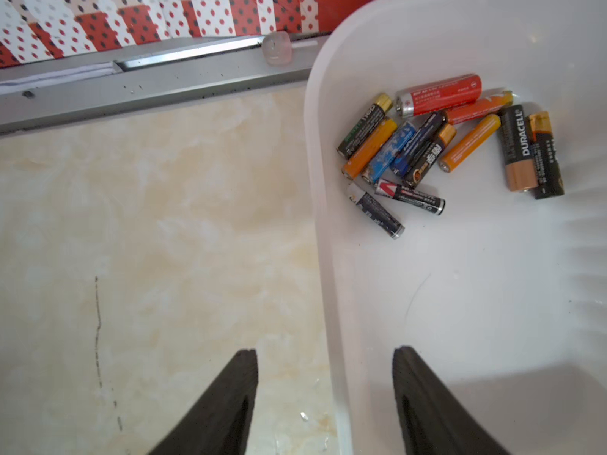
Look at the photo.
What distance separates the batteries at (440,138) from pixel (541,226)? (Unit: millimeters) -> About 88 millimeters
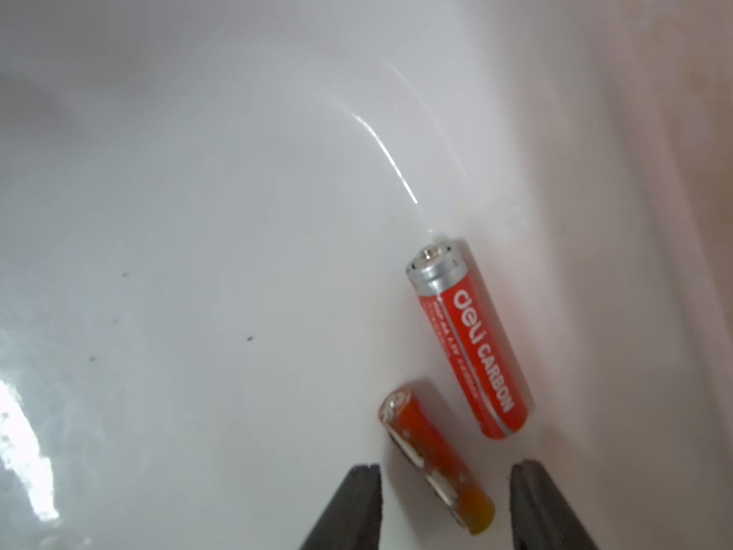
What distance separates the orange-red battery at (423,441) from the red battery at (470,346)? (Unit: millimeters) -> About 27 millimeters
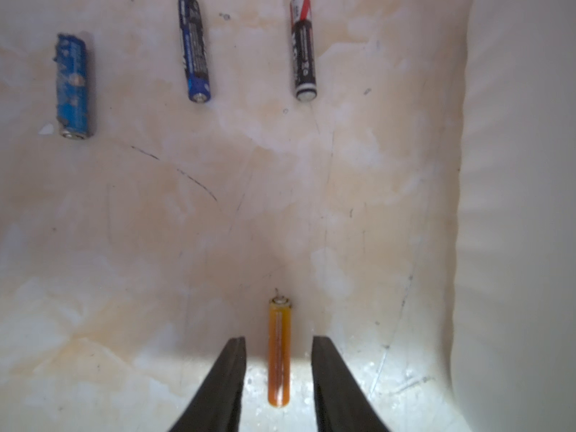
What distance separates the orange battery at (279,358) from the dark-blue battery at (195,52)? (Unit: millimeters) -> About 136 millimeters
